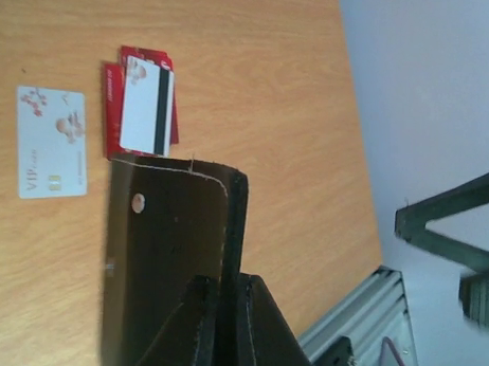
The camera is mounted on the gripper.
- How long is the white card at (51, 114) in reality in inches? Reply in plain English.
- I make the white card at (51, 114) about 3 inches.
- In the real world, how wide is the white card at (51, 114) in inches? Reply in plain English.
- 2 inches wide.
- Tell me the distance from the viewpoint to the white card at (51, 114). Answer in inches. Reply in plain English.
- Estimated at 13 inches.
